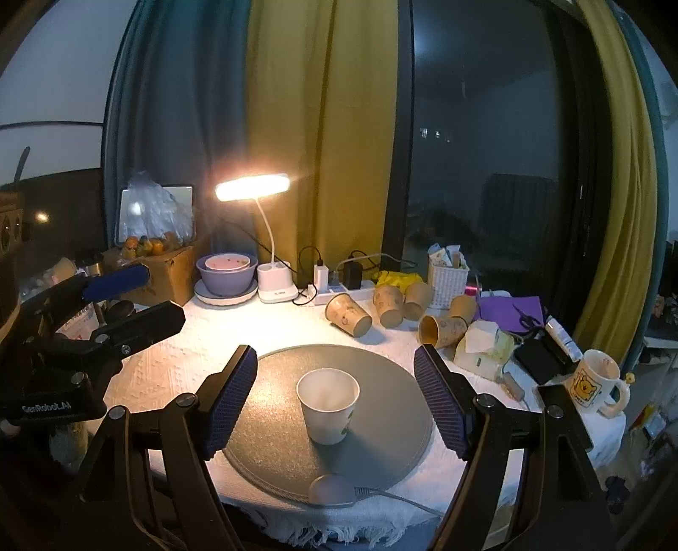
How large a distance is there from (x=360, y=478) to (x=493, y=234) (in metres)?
0.864

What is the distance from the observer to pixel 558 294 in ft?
2.712

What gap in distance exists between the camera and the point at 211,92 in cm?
51.2

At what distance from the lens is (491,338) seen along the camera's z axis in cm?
39.4

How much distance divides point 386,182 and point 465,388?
1.982 ft

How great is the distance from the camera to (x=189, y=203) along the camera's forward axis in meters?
0.635

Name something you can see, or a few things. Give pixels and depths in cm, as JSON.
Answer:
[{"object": "white-clothed table", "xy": [170, 373], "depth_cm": 35.9}, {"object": "lit desk lamp", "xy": [271, 254], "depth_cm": 68.2}, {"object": "mat", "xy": [271, 428], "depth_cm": 29.8}]

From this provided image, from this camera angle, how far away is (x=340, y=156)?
22.90 inches

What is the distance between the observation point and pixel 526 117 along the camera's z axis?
0.649 m

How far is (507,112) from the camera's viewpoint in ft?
2.090

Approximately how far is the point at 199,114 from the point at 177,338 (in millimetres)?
586

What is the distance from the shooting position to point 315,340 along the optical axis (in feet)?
1.665

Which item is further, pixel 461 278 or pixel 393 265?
pixel 393 265

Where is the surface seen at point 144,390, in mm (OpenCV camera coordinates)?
(-309, 183, 305)

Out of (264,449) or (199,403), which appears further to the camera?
(264,449)

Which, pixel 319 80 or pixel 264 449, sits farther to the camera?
pixel 319 80

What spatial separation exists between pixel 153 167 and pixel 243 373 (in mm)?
786

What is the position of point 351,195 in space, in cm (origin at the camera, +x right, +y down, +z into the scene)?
(3.9, -20.5, 62.9)
